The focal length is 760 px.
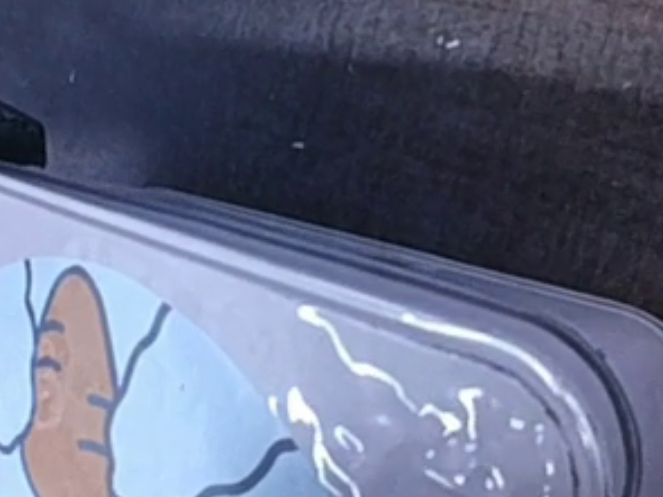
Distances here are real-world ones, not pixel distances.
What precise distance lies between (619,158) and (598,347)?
6.2 centimetres

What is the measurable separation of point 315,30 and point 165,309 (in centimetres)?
10.0

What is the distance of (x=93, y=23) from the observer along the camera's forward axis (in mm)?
260

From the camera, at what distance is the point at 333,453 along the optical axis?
9.8cm

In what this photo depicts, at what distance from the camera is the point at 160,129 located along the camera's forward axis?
229mm

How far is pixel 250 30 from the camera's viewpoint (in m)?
0.207

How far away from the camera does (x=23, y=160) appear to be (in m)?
0.200

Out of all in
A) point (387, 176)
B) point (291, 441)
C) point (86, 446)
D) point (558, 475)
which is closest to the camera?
point (558, 475)

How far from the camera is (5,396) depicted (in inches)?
5.86

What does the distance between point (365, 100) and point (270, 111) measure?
0.031 meters

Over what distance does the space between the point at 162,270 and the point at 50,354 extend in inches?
1.45

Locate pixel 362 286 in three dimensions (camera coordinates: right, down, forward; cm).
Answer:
(0.4, 0.5, 9.8)

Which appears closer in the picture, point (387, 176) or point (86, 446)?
point (86, 446)

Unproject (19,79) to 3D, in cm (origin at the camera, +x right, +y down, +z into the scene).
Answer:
(-13.0, -6.9, 29.4)

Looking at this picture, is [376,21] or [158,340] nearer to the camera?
[158,340]

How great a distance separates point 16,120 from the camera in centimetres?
19.7

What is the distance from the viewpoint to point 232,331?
0.110 meters

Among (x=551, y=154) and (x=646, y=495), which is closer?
(x=646, y=495)

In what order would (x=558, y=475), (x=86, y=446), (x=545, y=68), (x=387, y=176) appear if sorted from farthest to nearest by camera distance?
1. (x=387, y=176)
2. (x=545, y=68)
3. (x=86, y=446)
4. (x=558, y=475)

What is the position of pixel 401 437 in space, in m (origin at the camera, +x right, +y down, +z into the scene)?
(0.008, 0.023, 0.092)

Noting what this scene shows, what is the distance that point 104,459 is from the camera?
0.418 feet

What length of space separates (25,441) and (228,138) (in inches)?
3.98

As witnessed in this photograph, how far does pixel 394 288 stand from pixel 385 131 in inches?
3.40
